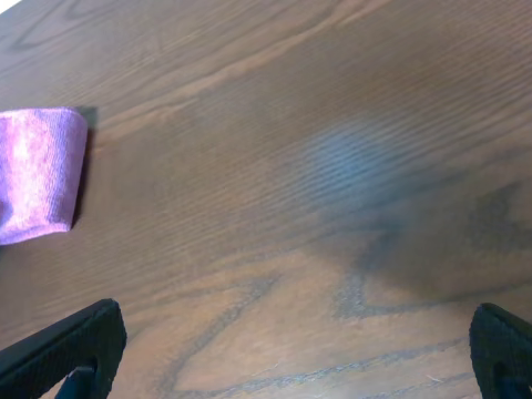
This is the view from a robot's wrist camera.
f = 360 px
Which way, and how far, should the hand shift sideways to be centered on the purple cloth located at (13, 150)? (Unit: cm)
26 cm to the left
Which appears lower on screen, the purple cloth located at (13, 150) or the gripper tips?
the gripper tips
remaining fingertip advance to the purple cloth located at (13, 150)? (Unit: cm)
25 cm
